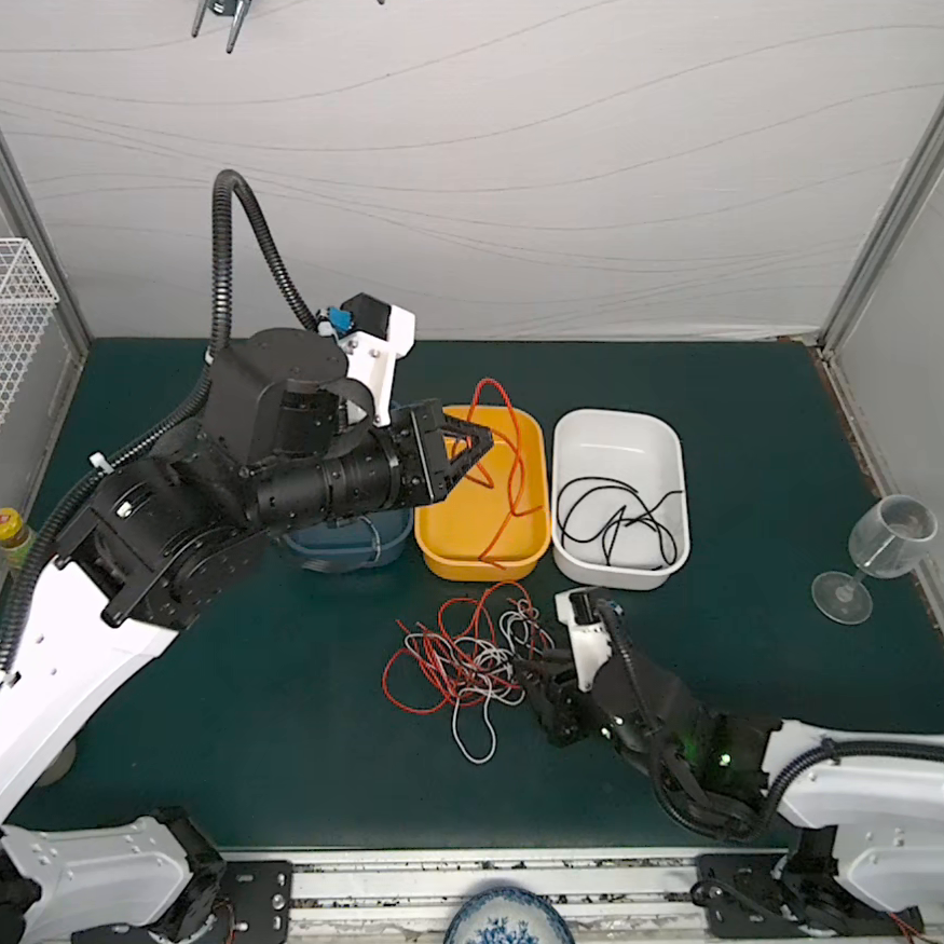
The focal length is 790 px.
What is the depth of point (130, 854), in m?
0.584
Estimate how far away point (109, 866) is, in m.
0.556
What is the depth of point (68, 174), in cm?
102.8
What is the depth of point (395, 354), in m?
0.537
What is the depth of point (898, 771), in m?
0.527
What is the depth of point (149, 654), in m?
0.398
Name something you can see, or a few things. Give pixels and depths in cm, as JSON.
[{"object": "black cable", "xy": [657, 524], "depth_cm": 102.3}, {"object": "white plastic bin", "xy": [620, 494], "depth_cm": 106.7}]
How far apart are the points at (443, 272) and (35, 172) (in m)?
0.561
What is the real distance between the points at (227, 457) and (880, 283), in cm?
107.8
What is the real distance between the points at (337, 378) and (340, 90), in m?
0.638
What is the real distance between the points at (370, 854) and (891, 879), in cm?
45.8
